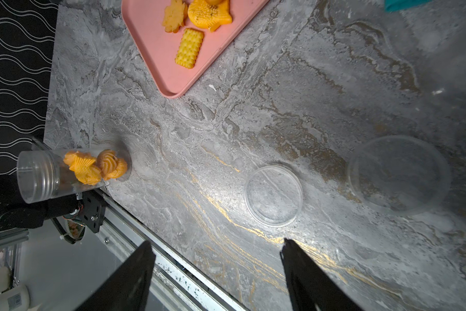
What is the separation between the fingertips and the pink tray @ column 157, row 43, in m? Roughly is fine.

roughly 0.31 m

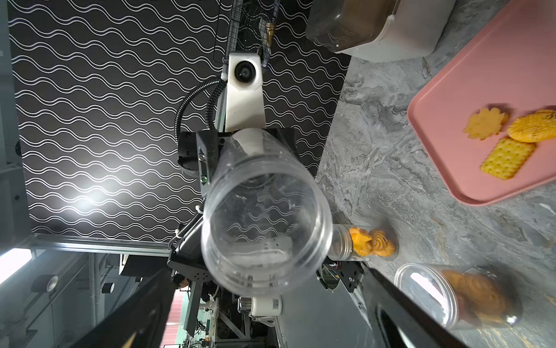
What is the separation between the fingertips and the pink tray @ column 468, row 87, in m? Roughly is fine.

roughly 0.42 m

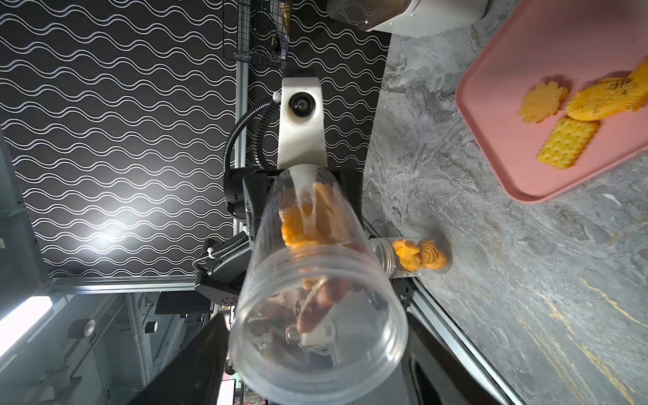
What is the separation between the fingertips and the pink tray @ column 574, row 41, in m? Roughly is fine.

roughly 0.38 m

